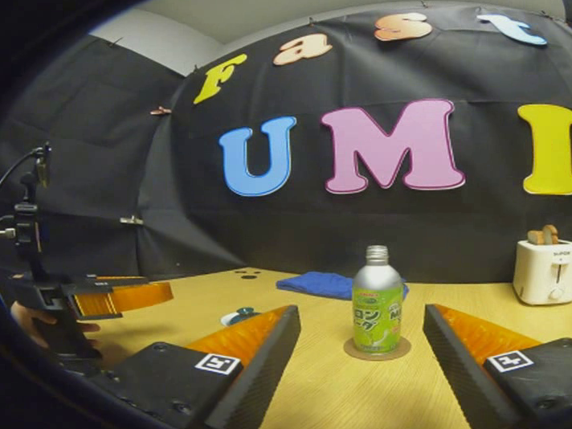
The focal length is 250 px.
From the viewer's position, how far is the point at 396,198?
559 millimetres

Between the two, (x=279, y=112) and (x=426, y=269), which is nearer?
(x=426, y=269)

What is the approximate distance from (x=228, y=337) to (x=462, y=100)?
2.298 ft

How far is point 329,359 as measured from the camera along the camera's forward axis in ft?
0.879

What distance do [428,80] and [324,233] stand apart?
22.90 inches

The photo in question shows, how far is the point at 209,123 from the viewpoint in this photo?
83.1 cm

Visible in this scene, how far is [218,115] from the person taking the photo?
32.83 inches

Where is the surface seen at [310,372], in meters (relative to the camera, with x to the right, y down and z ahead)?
(0.013, 0.222, 0.242)

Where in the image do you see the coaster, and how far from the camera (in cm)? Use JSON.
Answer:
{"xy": [377, 357], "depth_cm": 24.8}

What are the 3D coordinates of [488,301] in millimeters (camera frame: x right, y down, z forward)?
(405, 209, 340)

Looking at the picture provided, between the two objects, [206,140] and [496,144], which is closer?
[496,144]

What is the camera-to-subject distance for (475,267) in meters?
0.459

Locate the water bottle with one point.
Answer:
[377,311]

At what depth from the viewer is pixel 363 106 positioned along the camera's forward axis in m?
0.582

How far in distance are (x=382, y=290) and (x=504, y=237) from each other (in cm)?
45.1

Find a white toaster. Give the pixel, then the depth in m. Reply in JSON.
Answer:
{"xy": [548, 271], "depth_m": 0.227}

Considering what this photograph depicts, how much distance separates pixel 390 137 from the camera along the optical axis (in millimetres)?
543

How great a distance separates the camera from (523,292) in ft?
0.886

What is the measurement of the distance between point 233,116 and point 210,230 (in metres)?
0.492

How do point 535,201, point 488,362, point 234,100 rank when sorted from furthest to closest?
point 234,100
point 535,201
point 488,362
